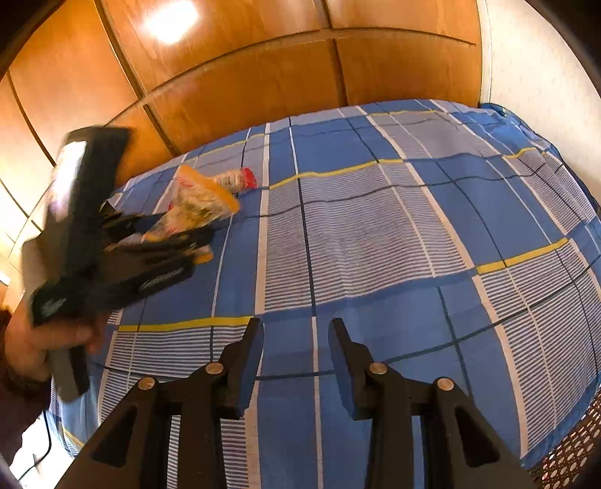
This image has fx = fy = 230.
If you measured from the camera, would the red-ended packet near x=234, y=178 or the surface at x=199, y=225 be closer? Answer in a sentence.

Pretty sure it's the surface at x=199, y=225.

Report the depth value at the surface at x=292, y=356. Answer in a sentence.

I'd estimate 14.1 centimetres.

Find the distance between the surface at x=258, y=278 and the camera. Tell me briefly.

18.7 centimetres.

